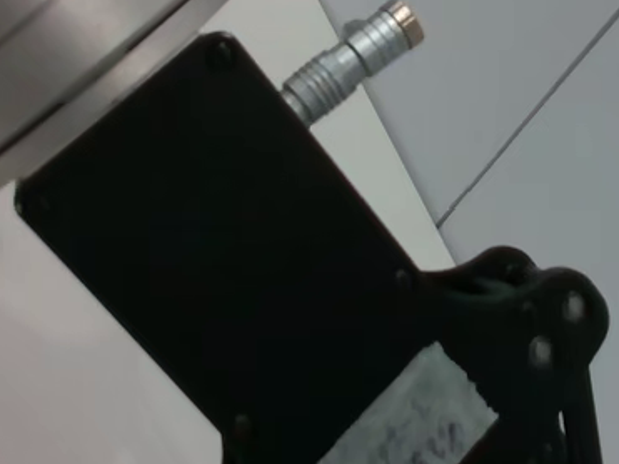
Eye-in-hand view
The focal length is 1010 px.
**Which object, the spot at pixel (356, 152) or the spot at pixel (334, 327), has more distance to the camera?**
The spot at pixel (356, 152).

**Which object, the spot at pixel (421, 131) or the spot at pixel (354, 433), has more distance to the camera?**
The spot at pixel (421, 131).

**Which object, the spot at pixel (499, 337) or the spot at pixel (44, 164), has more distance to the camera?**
The spot at pixel (499, 337).

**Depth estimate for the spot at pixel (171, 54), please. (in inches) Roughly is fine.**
Roughly 5 in.

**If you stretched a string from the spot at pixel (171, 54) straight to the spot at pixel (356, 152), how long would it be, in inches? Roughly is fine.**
Roughly 17 in.

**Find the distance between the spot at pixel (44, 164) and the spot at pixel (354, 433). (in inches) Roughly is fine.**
Roughly 2 in.

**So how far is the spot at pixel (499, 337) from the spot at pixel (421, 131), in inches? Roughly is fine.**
Roughly 17 in.

